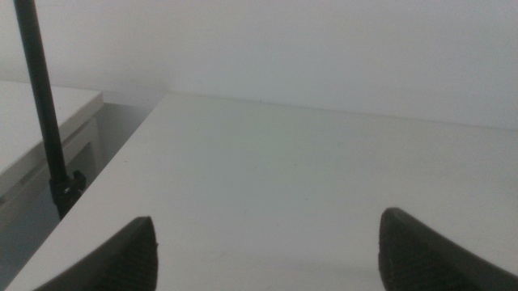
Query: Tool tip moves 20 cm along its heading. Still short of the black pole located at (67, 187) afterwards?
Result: Yes
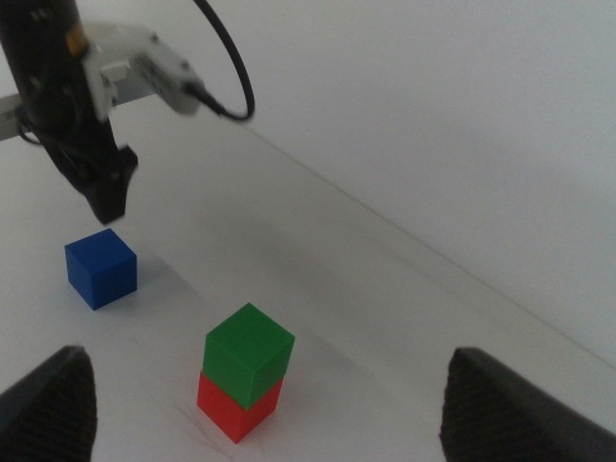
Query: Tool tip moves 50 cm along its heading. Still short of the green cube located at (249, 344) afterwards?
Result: No
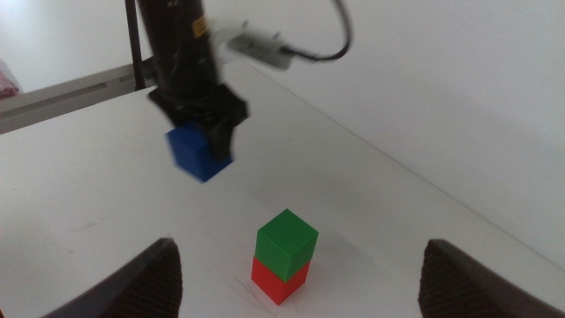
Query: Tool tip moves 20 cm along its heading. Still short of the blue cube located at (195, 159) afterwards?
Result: Yes
